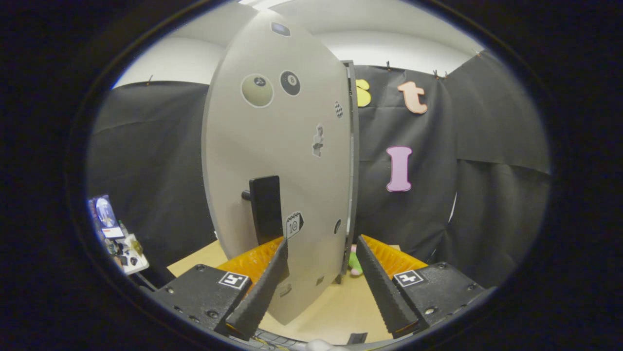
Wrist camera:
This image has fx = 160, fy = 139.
(1) Check whether the distance from the camera to the point at (409, 143) exceeds 40cm. Write 1 for yes and 0 for no.
Solution: 1
(2) For my depth test, please say which of the point at (412, 143) and the small square black-and-white marker at (235, 280) is the farther object.
Solution: The point at (412, 143) is the farther one.
(3) Which is the closer of the two, the point at (235, 282) or the point at (427, 231)?
Solution: the point at (235, 282)
(4) What's the distance to the point at (412, 251) from the camera position?
Solution: I'd estimate 85.3cm.
